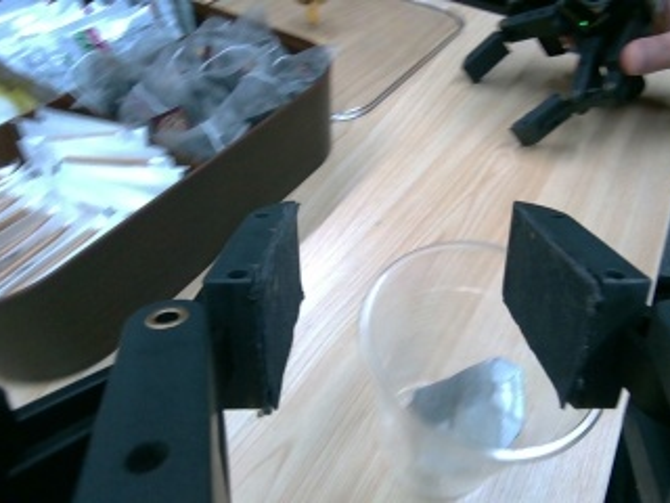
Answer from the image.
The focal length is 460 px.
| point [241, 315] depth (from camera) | 80 millimetres. |
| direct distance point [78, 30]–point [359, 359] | 285 millimetres. |
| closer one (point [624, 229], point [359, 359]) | Point [359, 359]. |
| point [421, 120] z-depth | 356 millimetres. |
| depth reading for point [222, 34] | 313 millimetres. |
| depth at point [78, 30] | 315 millimetres. |
